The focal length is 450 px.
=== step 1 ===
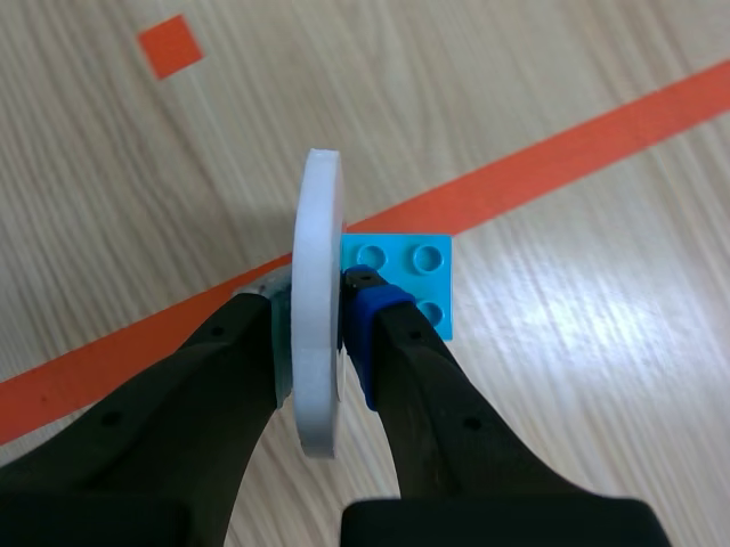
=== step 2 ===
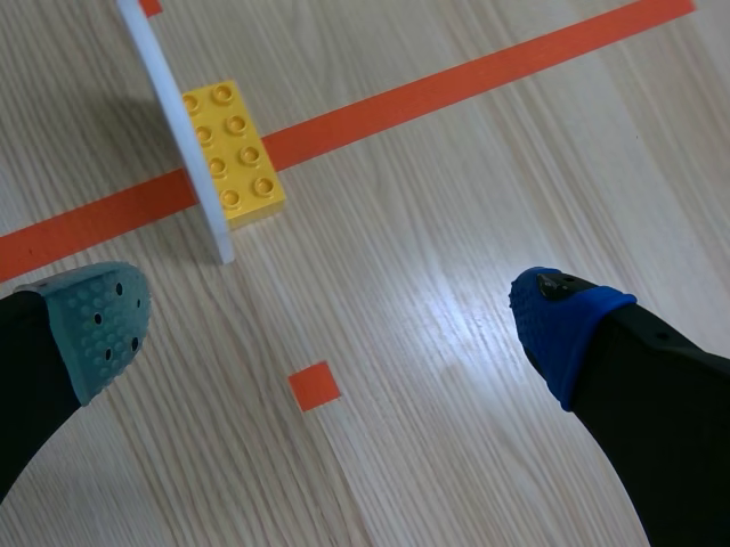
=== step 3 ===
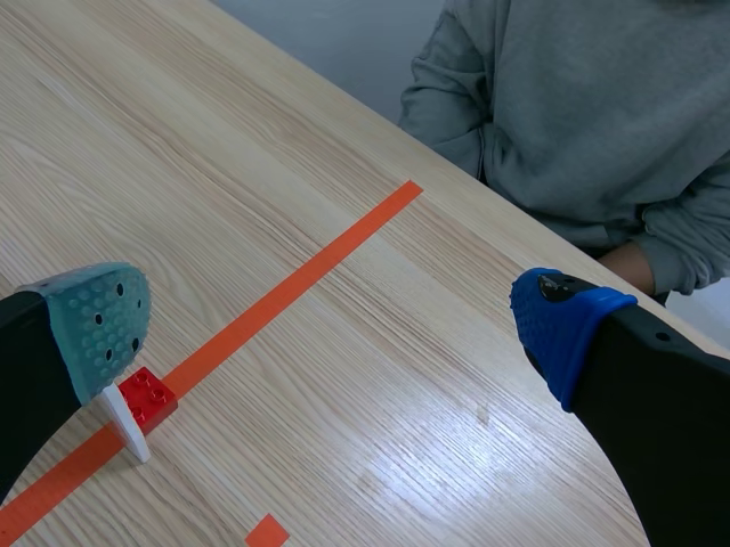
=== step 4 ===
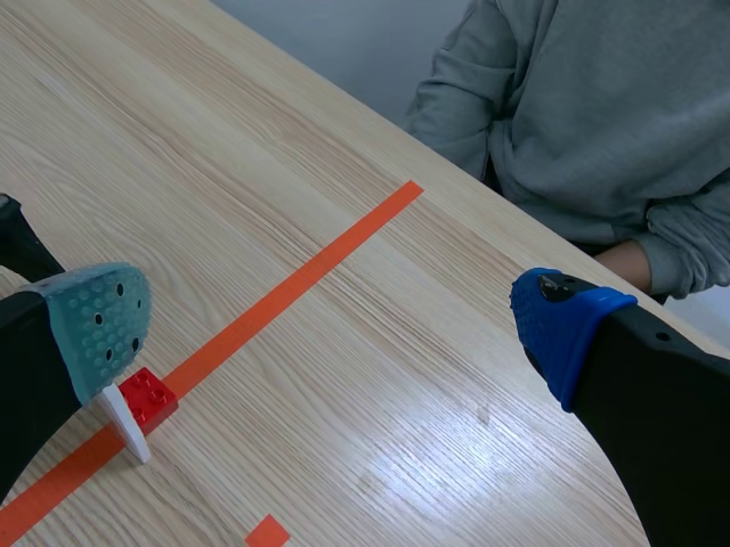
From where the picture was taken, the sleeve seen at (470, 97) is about 692 mm away.
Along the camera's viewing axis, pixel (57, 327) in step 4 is 83 mm out.
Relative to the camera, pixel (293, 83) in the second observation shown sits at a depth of 239 mm.
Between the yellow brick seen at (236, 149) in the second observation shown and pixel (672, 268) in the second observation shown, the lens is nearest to the yellow brick seen at (236, 149) in the second observation shown.
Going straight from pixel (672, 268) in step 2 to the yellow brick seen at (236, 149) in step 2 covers 253 mm.
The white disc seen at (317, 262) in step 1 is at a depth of 82 mm.
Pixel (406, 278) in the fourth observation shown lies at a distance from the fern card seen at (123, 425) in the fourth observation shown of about 247 mm.
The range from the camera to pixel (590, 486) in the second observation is 235 mm.
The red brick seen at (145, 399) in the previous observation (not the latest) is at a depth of 284 mm.
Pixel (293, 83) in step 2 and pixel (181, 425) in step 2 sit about 182 mm from each other.
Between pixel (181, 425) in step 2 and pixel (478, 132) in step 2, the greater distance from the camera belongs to pixel (478, 132) in step 2.
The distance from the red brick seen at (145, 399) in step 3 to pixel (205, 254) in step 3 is 134 mm.
